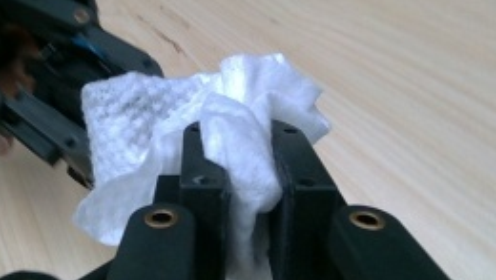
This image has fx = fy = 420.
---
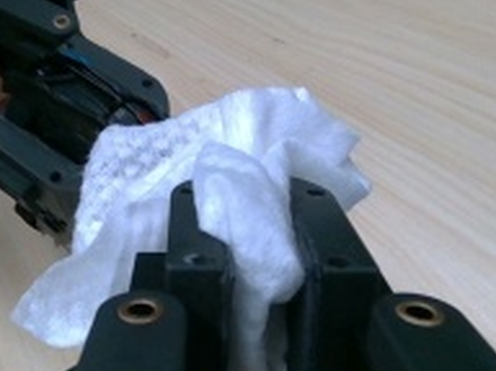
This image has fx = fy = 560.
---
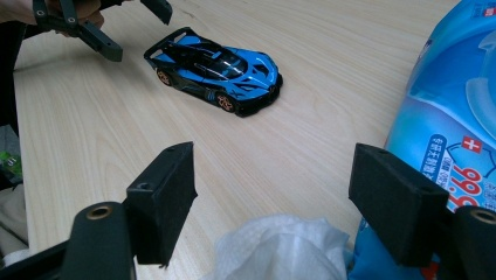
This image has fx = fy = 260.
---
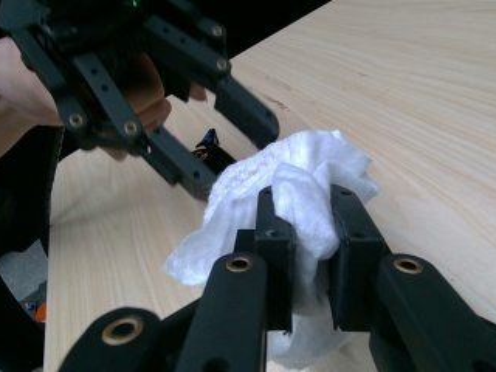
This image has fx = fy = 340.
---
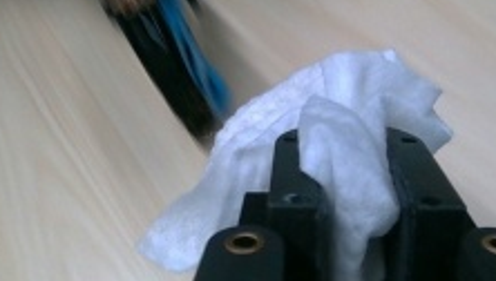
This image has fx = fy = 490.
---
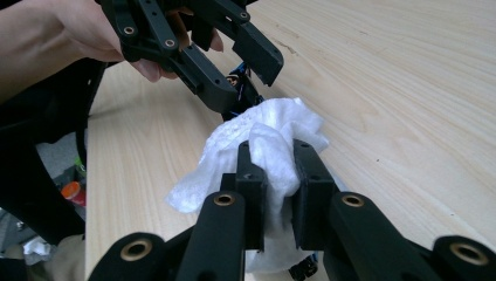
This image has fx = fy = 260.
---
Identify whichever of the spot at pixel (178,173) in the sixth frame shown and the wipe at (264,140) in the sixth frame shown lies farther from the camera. The spot at pixel (178,173) in the sixth frame shown
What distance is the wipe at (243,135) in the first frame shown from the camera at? 9 centimetres
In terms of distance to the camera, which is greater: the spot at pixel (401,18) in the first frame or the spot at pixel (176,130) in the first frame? The spot at pixel (401,18) in the first frame
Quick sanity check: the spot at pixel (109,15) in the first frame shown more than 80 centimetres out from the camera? Nope
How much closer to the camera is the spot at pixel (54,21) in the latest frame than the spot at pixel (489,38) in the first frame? 11 centimetres
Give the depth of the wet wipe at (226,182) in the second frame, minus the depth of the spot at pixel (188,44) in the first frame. -27 centimetres
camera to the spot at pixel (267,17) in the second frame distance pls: 40 centimetres
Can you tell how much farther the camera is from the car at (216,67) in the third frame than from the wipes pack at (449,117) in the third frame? 13 centimetres
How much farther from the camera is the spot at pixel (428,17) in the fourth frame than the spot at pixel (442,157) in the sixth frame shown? 19 centimetres
